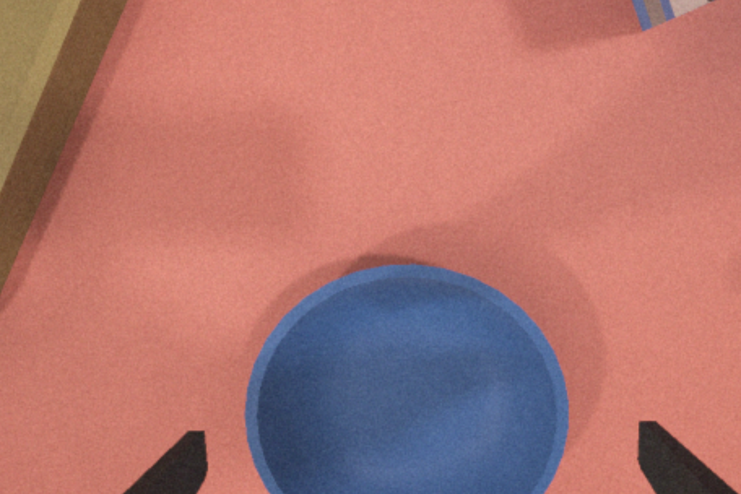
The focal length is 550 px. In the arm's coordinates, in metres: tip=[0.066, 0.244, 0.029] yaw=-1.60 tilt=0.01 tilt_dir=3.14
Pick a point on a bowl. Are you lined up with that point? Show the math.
Bowl: pixel (407, 413)
Going straight down, the gripper lands at: (420, 347)
Offset right in the image ≈ -0.004 m
Offset up in the image ≈ -0.018 m
Image right, in the arm's axes = (cos(yaw), sin(yaw)) = (cos(-1.60), sin(-1.60)) = (-0.029, -1.000)
Image up, in the arm's axes = (-sin(yaw), cos(yaw)) = (1.000, -0.029)
Move = offset right × image right + offset up × image up = -0.004 × (-0.029, -1.000) + (-0.018) × (1.000, -0.029) = (-0.018, 0.005) m
Goal = tip + move = (0.066, 0.244) + (-0.018, 0.005) = (0.048, 0.249) m
Length of the move = √((-0.018)² + 0.005²) = 0.019 m
Lined up (within 0.02 m)? 0.019 < 0.02, so yes
